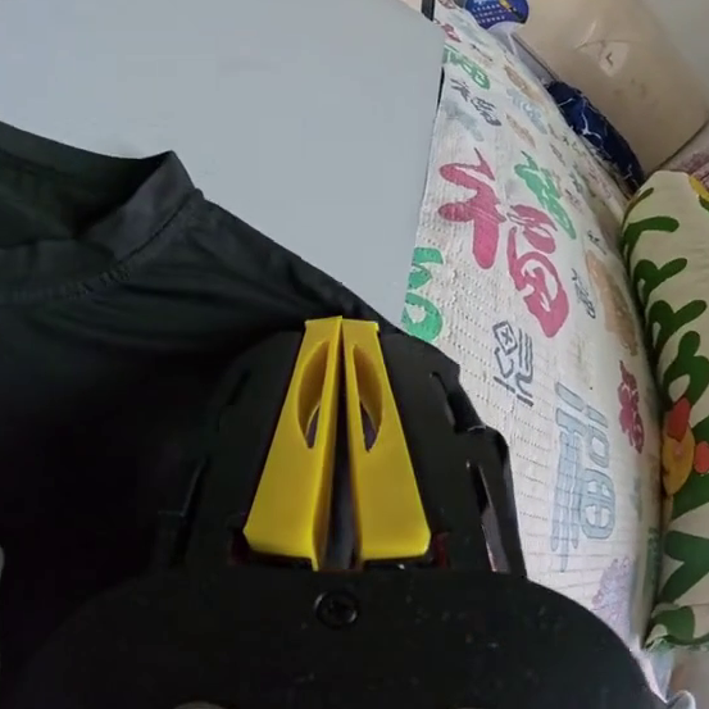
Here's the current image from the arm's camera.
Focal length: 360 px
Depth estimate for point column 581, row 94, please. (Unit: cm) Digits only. 147.1
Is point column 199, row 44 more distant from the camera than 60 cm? no
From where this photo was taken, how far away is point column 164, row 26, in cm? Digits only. 30.4
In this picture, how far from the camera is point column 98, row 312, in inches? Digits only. 7.7
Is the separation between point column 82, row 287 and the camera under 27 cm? yes
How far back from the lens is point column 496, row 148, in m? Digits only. 0.673
